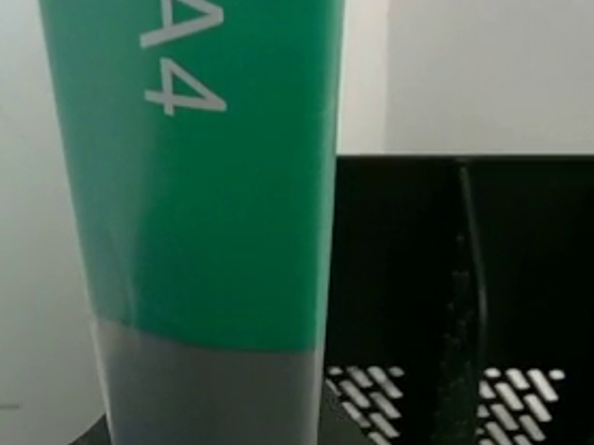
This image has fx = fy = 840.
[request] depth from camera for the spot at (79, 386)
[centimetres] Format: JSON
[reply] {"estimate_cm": 45.7}
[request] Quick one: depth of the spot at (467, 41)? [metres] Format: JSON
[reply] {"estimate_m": 0.632}
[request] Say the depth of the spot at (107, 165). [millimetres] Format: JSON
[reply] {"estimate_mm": 69}
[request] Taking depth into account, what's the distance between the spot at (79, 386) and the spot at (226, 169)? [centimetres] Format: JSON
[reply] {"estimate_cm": 41.8}
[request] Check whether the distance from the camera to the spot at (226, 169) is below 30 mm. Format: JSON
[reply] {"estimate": false}
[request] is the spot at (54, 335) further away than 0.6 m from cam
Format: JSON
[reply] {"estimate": false}
